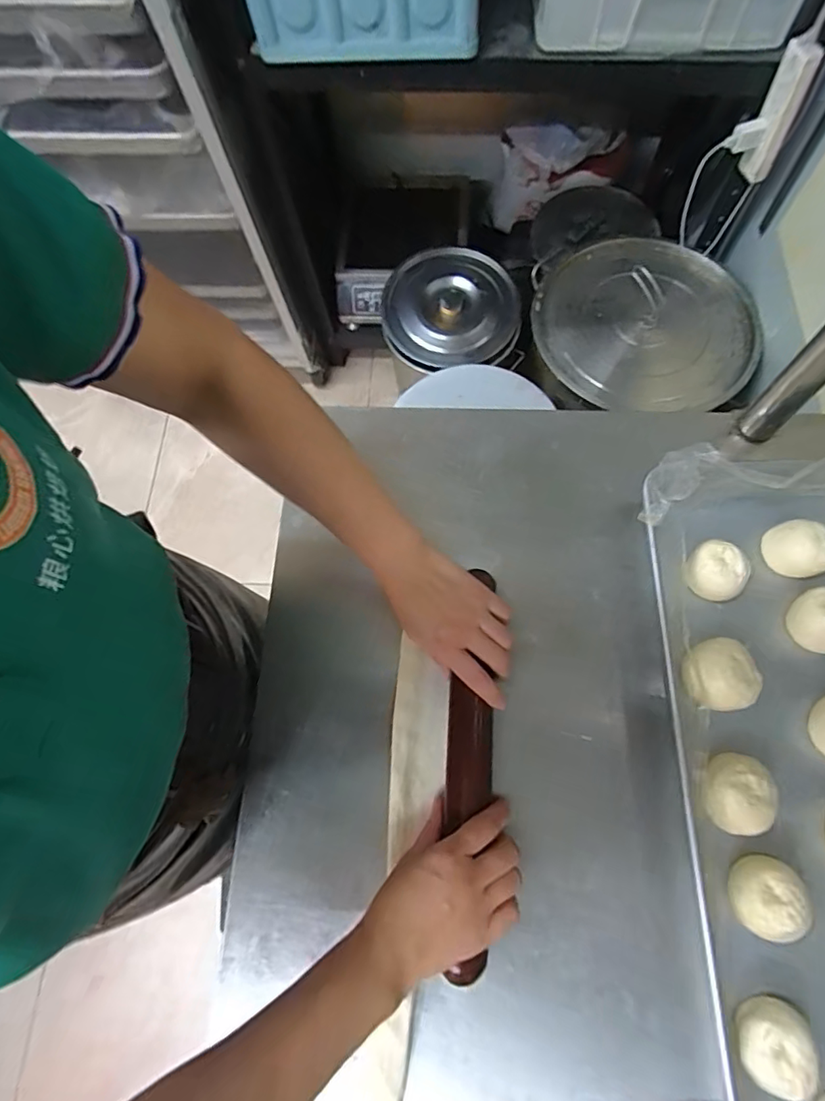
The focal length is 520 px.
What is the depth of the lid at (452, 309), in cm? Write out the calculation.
Edges: (381, 309), (522, 309)
Physical span ≈ 33.1 cm
Span in the image = 522 - 381 = 141 px
Distance = focal length × physical span / span in the image = 520 × 33.1 / 141 = 122.1 cm
